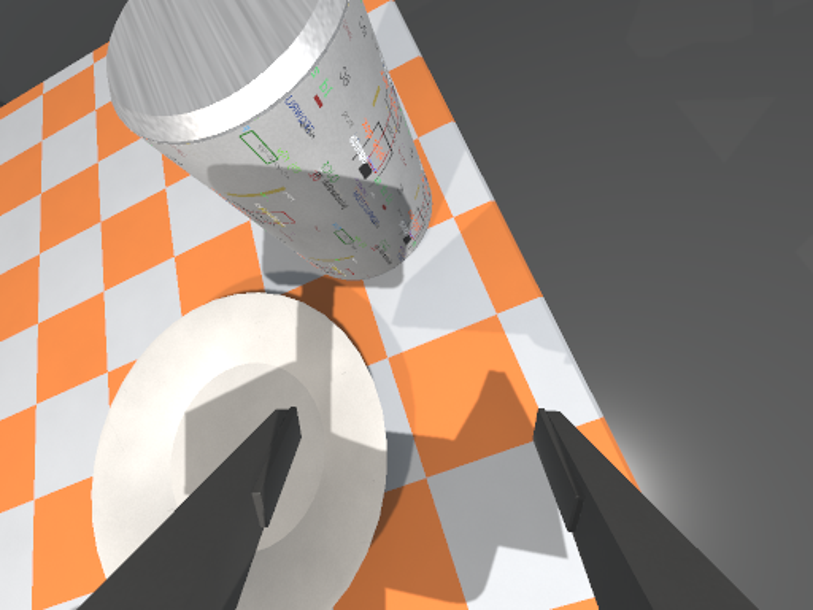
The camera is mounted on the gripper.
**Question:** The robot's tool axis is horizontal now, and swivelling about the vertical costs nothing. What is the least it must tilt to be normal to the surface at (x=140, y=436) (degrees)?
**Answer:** 70

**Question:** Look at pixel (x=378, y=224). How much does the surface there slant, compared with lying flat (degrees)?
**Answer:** 90

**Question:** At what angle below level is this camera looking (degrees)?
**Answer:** 68

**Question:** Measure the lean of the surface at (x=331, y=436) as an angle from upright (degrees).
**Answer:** 63

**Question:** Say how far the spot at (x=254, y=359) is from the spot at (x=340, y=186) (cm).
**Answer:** 10.8

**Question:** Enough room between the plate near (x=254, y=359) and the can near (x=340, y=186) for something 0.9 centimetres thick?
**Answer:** Yes

